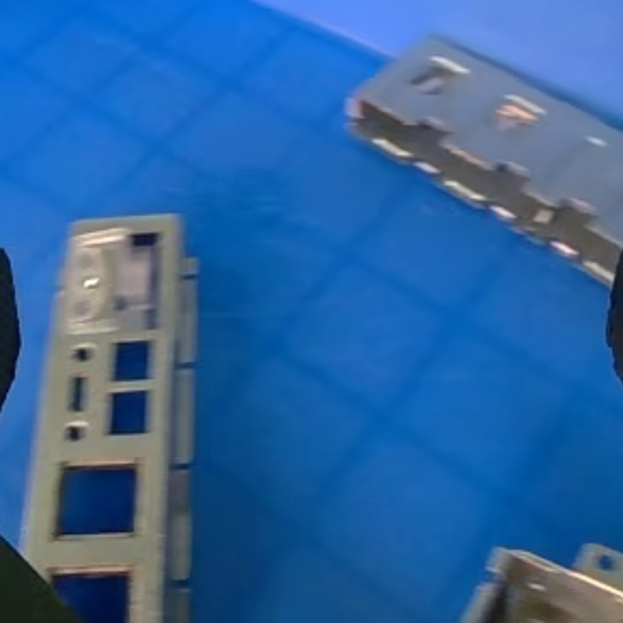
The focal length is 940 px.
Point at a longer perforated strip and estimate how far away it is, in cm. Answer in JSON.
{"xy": [589, 184], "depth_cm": 23.9}
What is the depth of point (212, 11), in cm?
32.3
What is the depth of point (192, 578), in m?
0.21
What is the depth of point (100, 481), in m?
0.20
